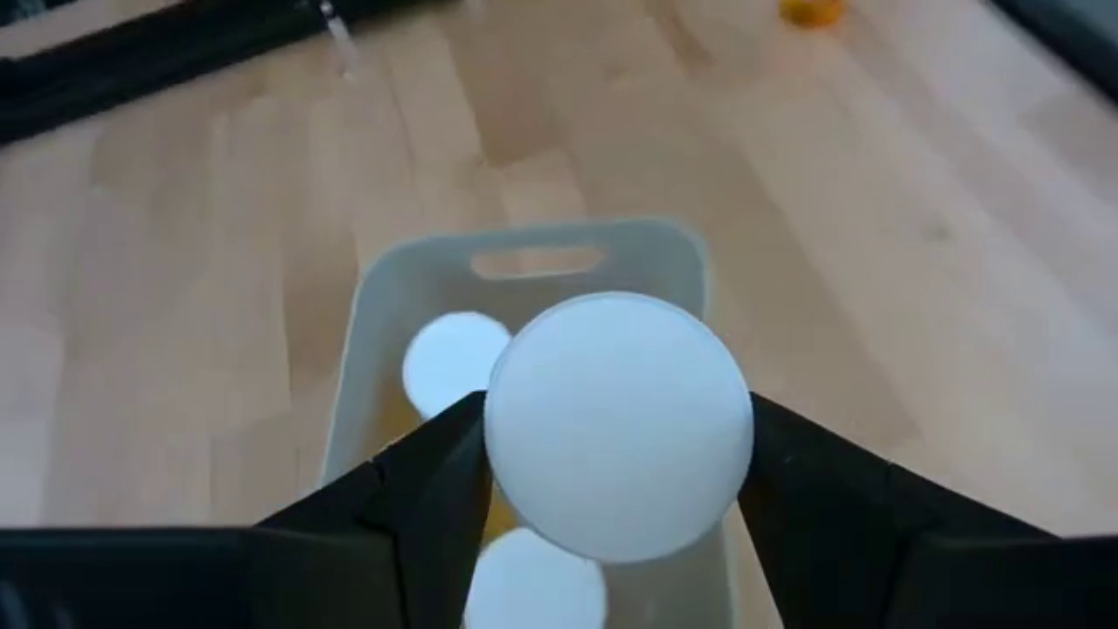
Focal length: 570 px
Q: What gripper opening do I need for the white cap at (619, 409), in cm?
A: About 4.2 cm.
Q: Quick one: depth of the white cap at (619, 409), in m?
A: About 0.090 m.
